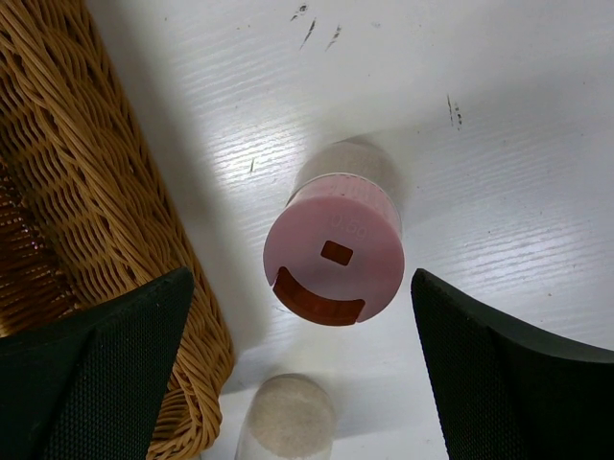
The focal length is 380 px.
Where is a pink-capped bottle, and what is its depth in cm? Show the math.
Location: (333, 248)
Edge pixels: (265, 241), (400, 228)
Apparent span = √((400 − 265)² + (241 − 228)²) = 136 px
Real span ≈ 4.4 cm
Distance = focal length × real span ÷ apparent span = 380 × 4.4 ÷ 136 = 12.3 cm
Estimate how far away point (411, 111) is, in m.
0.205
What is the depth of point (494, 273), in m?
0.224
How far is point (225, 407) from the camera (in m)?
0.284
